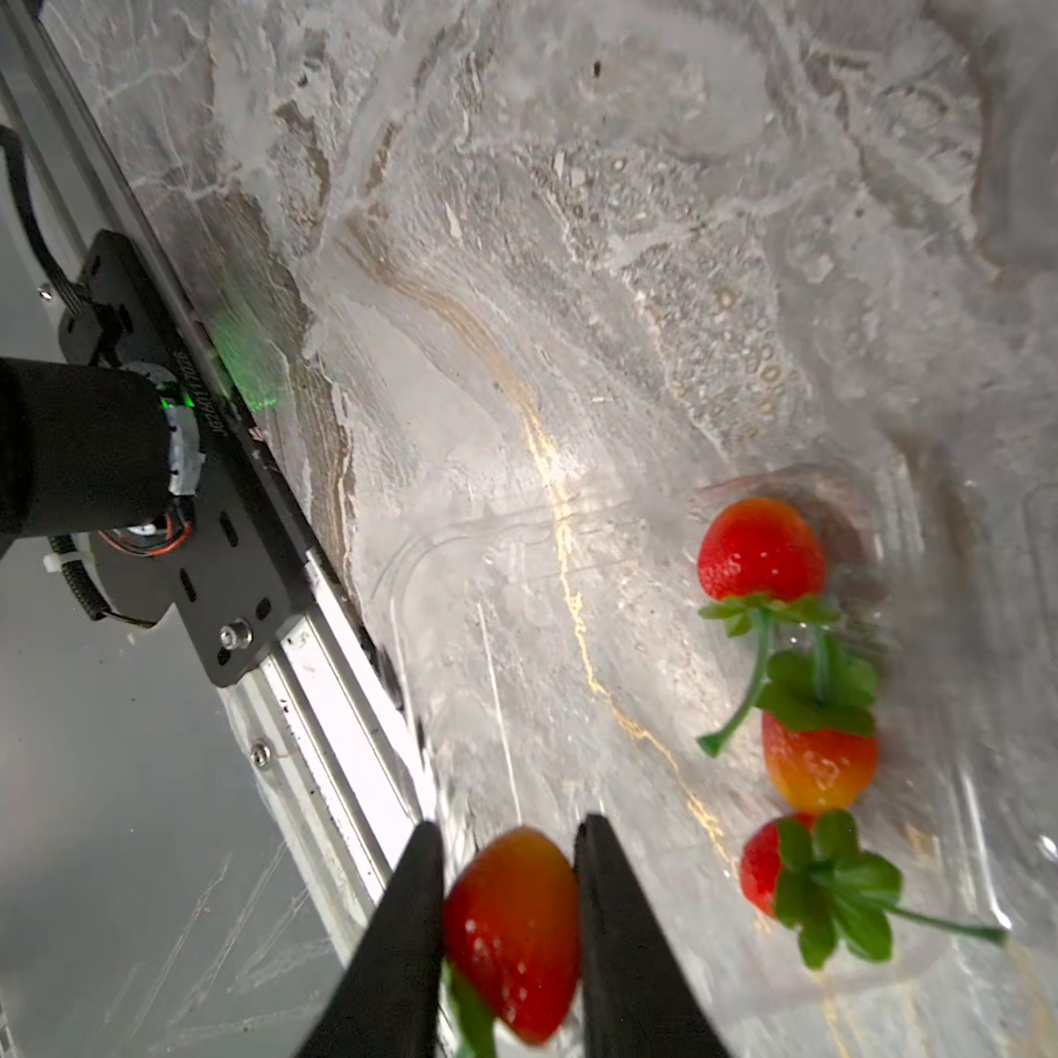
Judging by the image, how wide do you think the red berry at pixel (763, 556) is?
Looks like 1.0 inches.
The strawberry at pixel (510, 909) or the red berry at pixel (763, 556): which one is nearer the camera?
The strawberry, I think.
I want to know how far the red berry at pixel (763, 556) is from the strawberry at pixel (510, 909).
About 3.5 inches.
